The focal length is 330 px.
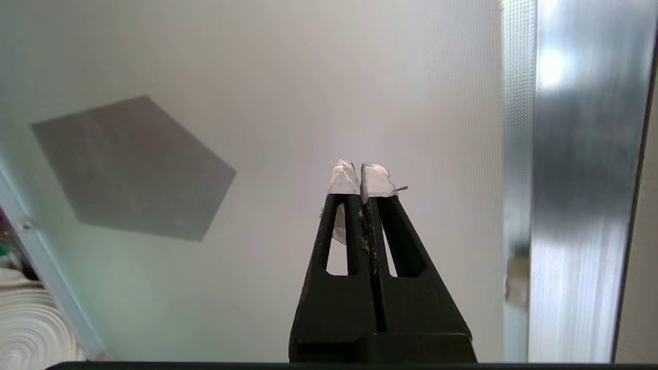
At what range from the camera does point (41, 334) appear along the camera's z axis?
1.501 feet

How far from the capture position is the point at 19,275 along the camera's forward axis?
1.467 ft

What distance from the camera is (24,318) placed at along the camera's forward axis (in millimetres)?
445
